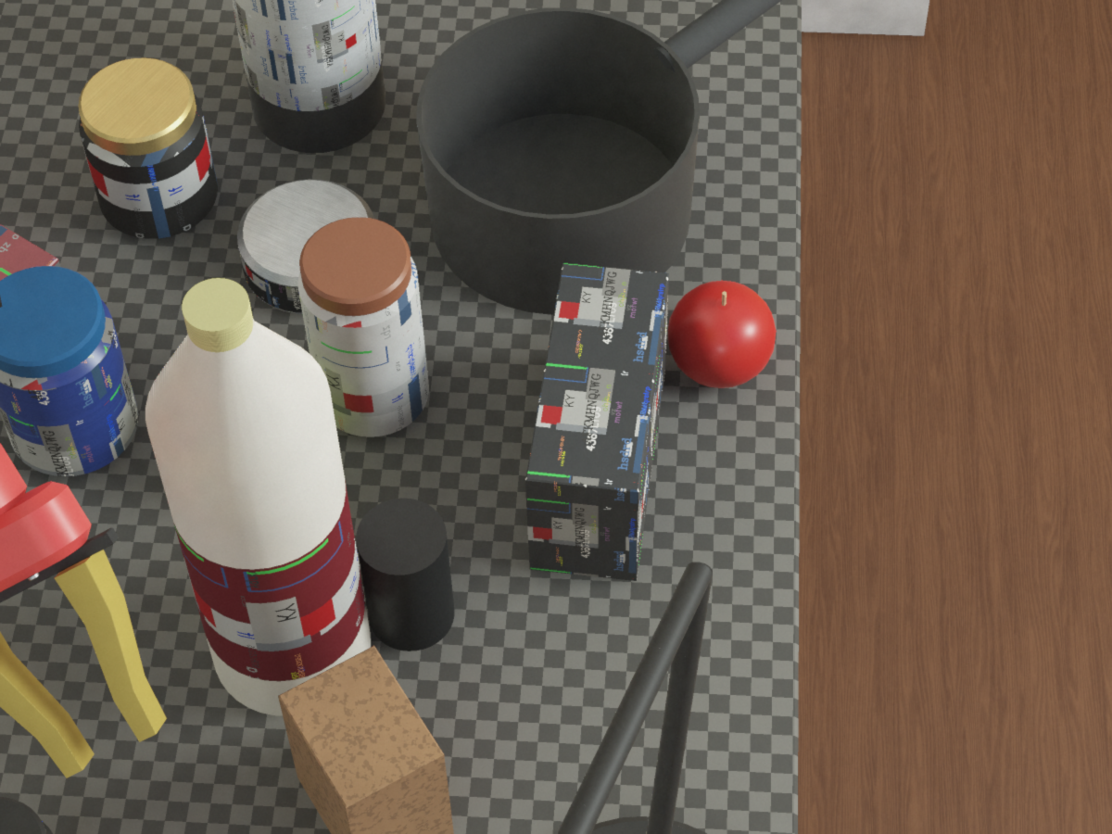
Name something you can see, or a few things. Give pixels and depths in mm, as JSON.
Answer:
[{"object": "bottle", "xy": [257, 499], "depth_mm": 1094}, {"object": "pot", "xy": [564, 145], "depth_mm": 1499}]

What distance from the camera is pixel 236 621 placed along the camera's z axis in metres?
1.19

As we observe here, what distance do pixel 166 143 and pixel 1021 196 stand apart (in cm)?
136.2

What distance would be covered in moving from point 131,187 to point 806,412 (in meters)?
1.10

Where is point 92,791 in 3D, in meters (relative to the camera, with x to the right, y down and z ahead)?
(-0.249, 0.201, 1.247)

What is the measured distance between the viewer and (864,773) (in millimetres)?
2146

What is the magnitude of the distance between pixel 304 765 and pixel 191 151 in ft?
1.36

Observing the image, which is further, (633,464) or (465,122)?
(465,122)

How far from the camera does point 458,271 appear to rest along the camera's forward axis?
4.716 ft

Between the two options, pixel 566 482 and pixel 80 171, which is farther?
pixel 80 171

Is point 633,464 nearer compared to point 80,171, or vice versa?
point 633,464

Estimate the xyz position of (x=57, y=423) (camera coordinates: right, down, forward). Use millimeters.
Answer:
(-281, 4, 1313)

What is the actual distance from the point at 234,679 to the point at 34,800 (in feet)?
0.41

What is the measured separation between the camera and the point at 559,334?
4.265ft

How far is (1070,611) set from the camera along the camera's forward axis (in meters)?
2.24

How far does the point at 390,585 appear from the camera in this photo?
1235 mm

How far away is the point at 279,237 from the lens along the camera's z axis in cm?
141.9

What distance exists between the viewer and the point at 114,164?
4.603ft
